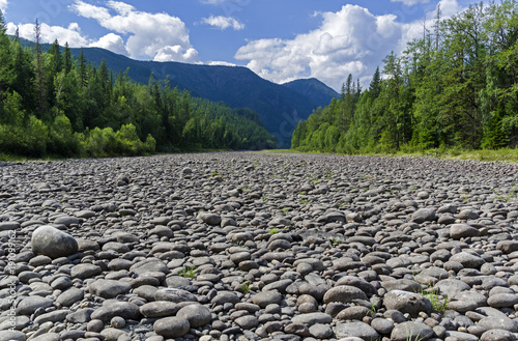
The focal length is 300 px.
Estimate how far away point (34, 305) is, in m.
2.791
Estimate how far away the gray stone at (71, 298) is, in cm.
296.1
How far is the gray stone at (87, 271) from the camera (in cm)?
357.0
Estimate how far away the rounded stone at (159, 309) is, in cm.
274.0
